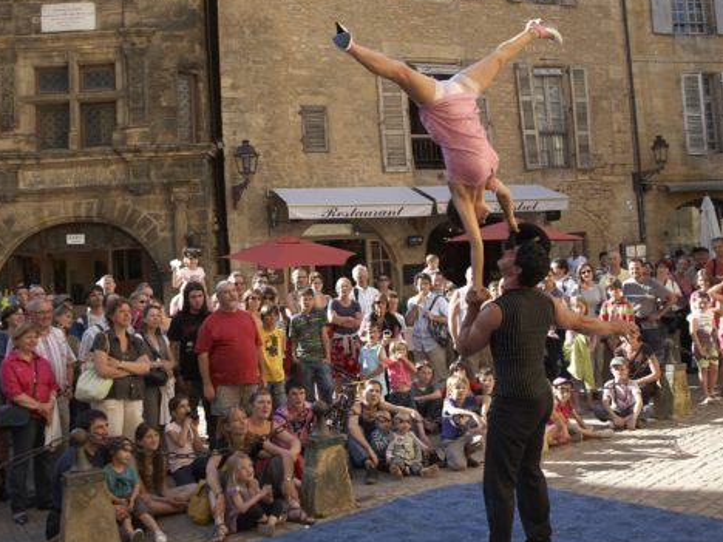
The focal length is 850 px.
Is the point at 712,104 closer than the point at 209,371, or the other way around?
the point at 209,371

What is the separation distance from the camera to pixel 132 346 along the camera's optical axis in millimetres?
7234

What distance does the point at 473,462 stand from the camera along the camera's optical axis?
8.55m

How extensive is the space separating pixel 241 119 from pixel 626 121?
28.7 feet

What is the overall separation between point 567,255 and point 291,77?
23.3 ft

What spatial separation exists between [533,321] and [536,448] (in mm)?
732

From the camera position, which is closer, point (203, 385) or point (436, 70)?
point (203, 385)

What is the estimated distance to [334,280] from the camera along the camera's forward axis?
55.7 ft

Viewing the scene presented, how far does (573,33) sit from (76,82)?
10.6 m

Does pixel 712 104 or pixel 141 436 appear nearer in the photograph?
pixel 141 436

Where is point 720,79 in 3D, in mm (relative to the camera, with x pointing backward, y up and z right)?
(-19851, 4410, 8235)

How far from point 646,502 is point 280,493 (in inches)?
112

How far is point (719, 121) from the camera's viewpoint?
19889 mm

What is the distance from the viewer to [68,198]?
595 inches

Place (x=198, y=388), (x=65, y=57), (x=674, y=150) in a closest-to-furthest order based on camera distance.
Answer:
(x=198, y=388) < (x=65, y=57) < (x=674, y=150)

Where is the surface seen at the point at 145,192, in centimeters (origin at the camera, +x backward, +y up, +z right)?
(-1517, 143, -391)

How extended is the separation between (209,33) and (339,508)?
1219 centimetres

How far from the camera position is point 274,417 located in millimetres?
7645

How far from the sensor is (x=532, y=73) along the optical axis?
18.1 metres

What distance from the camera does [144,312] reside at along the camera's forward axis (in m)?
8.15

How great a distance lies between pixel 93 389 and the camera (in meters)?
6.93

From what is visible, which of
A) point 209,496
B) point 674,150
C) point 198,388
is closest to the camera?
point 209,496

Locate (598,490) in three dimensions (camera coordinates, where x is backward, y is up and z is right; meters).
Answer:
(-7.31, -1.83, 1.98)
